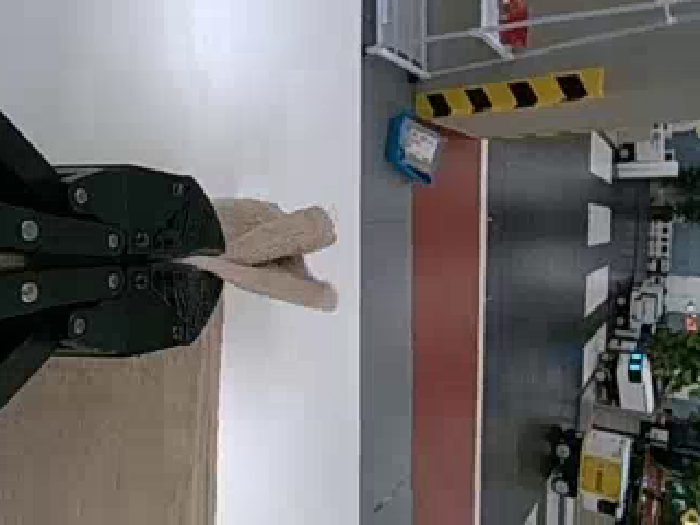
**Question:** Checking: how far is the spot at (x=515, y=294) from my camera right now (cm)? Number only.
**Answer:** 361.5

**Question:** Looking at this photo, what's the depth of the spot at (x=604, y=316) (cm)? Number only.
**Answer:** 726.4

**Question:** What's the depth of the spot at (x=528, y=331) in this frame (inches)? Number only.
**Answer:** 155.2

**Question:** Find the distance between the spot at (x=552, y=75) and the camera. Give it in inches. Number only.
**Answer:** 69.5

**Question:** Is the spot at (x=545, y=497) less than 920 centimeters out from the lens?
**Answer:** Yes.

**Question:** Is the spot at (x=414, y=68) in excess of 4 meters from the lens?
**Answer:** No.

